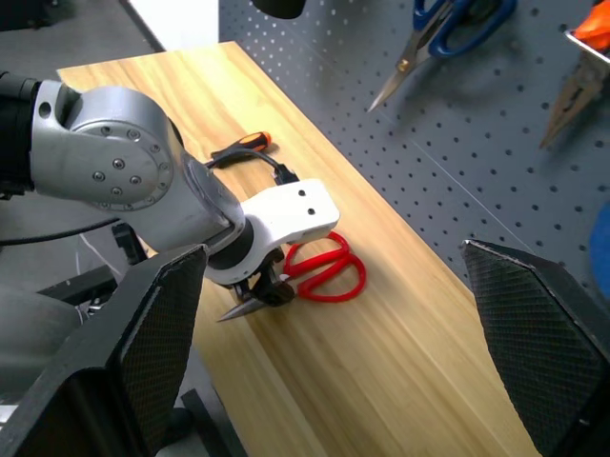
<question>Tell me the distance from the camera to pixel (x=47, y=306).
a: 390 millimetres
b: 205 millimetres</question>
<answer>a: 390 millimetres</answer>
<question>From this vantage point, how far off is pixel (x=242, y=391)?
a: 335 millimetres
b: 165 millimetres</question>
<answer>a: 335 millimetres</answer>
<question>Depth estimate for pixel (x=478, y=298), please.
a: 359 millimetres
b: 690 millimetres
c: 97 millimetres
d: 187 millimetres</question>
<answer>c: 97 millimetres</answer>
<question>I'd like to know the distance between pixel (x=352, y=301) and pixel (x=478, y=298).
a: 561 millimetres
b: 178 millimetres
c: 315 millimetres</question>
<answer>c: 315 millimetres</answer>
<question>Estimate depth: pixel (x=352, y=301).
a: 95 millimetres
b: 196 millimetres
c: 841 millimetres
d: 406 millimetres</question>
<answer>d: 406 millimetres</answer>
<question>Please report the distance between the lens and pixel (x=397, y=392).
a: 97 millimetres
b: 185 millimetres
c: 355 millimetres
d: 50 millimetres</question>
<answer>c: 355 millimetres</answer>
<question>What's the camera depth reading for pixel (x=231, y=372)?
a: 97 millimetres
b: 343 millimetres
c: 148 millimetres
d: 225 millimetres</question>
<answer>b: 343 millimetres</answer>
